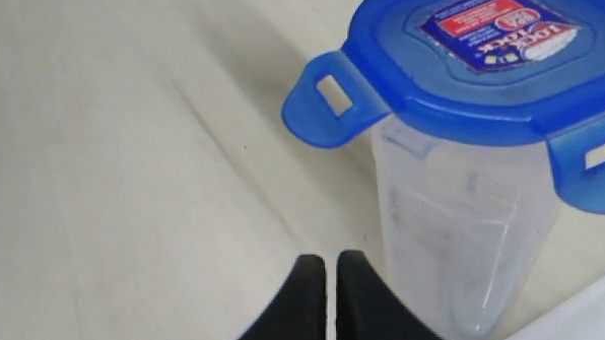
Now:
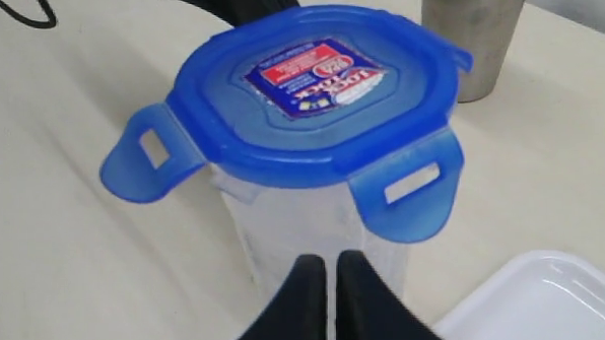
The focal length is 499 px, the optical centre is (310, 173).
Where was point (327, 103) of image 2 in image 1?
[515, 57]
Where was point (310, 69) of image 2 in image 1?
[491, 21]
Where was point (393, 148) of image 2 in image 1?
[594, 110]
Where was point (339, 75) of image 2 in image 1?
[526, 29]
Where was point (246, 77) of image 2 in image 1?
[421, 27]
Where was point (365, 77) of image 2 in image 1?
[557, 33]
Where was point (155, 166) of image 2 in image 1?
[337, 113]
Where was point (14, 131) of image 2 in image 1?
[143, 78]
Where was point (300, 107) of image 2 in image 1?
[486, 60]
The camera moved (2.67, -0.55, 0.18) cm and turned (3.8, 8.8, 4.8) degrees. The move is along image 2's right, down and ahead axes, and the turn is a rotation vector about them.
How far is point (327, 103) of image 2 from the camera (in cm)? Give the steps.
Same point in image 1: (515, 57)
Lens distortion: small
Without the rotation = (515, 57) rotated by (-3.8, -8.8, -4.8) degrees = (420, 83)
Disparity in x = 420 - 327 = 93 px
Pixels from centre = 420 - 310 = 110 px
Depth = (focal length * move right - pixels from centre * move ahead) / disparity = (499 * 2.67 - 110 * 0.18) / 93 = (1332.33 - 19.8) / 93 = 1312.53 / 93 = 14.1 cm
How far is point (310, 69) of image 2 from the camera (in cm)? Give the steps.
Same point in image 1: (491, 21)
Lens distortion: small
Without the rotation = (491, 21) rotated by (-3.8, -8.8, -4.8) degrees = (395, 51)
Disparity in x = 395 - 310 = 85 px
Pixels from centre = 395 - 310 = 85 px
Depth = (focal length * move right - pixels from centre * move ahead) / disparity = (499 * 2.67 - 85 * 0.18) / 85 = (1332.33 - 15.3) / 85 = 1317.03 / 85 = 15.5 cm
